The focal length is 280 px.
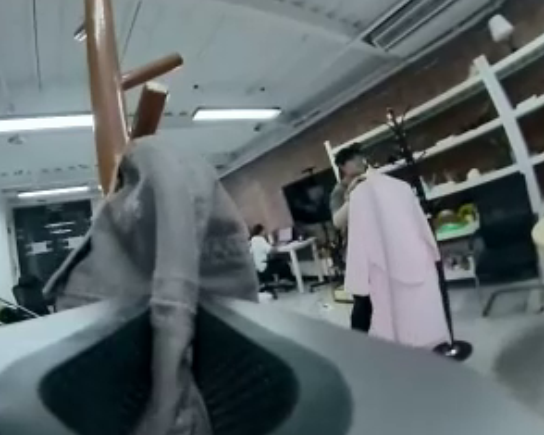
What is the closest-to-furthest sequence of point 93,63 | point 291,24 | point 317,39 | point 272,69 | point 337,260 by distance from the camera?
point 93,63
point 291,24
point 317,39
point 272,69
point 337,260

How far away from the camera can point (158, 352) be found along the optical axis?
9.7 cm

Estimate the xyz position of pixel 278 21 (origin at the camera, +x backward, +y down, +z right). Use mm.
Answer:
(-1893, -1500, 139)

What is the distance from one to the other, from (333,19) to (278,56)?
2.248 feet

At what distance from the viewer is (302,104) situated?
13.650ft

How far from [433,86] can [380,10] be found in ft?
3.342

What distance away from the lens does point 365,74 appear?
142.57 inches

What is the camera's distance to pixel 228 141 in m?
4.298

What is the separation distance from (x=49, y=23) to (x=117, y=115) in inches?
78.07

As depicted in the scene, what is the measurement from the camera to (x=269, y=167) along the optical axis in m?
5.084

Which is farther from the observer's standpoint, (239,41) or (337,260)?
(337,260)

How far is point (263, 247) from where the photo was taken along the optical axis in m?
4.540

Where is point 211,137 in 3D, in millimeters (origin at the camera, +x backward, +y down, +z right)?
(-3993, -1176, -863)

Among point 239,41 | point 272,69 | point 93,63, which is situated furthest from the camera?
point 272,69

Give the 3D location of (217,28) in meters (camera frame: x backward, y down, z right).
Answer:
(-1.944, -1.543, -0.369)

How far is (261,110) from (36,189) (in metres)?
3.442

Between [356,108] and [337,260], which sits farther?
[337,260]

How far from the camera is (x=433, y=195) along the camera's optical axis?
2.840 meters

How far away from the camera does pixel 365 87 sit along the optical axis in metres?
3.495

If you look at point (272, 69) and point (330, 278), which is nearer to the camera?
point (272, 69)

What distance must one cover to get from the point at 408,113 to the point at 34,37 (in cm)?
355.1

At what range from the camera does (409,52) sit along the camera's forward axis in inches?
115.82

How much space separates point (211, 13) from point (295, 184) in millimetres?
3076
